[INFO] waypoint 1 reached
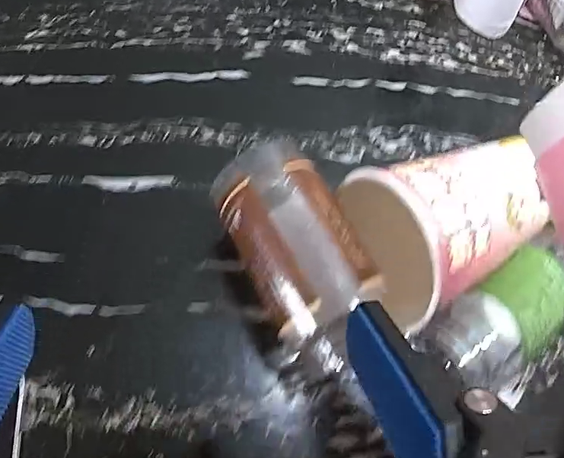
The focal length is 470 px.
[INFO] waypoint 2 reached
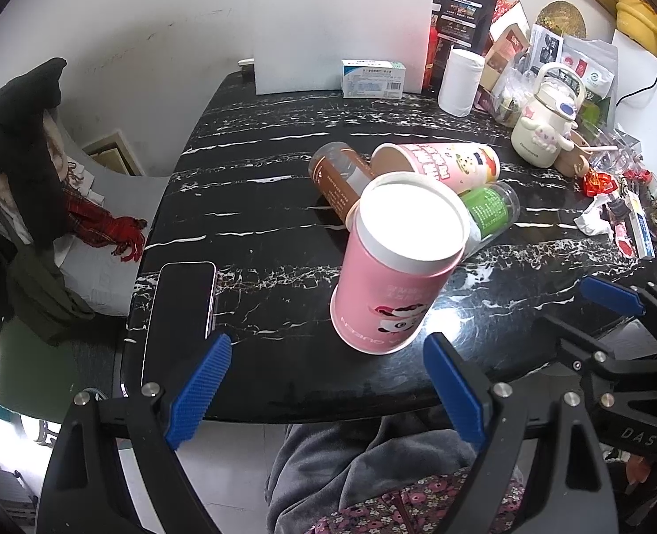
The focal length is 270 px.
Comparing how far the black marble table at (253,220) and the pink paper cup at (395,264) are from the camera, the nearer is the pink paper cup.
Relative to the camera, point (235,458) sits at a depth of 30.5 inches.
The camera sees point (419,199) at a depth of 5.4 inches.
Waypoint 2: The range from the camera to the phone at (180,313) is 9.4 inches.
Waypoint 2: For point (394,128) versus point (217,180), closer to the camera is point (217,180).
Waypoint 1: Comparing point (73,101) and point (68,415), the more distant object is point (73,101).
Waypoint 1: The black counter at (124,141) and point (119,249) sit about 3.2 inches from each other.
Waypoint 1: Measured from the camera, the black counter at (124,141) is 12.0 inches away.
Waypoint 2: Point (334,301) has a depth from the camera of 9.9 inches.
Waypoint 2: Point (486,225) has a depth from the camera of 9.1 inches.
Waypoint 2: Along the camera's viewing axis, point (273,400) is 8.3 inches out.
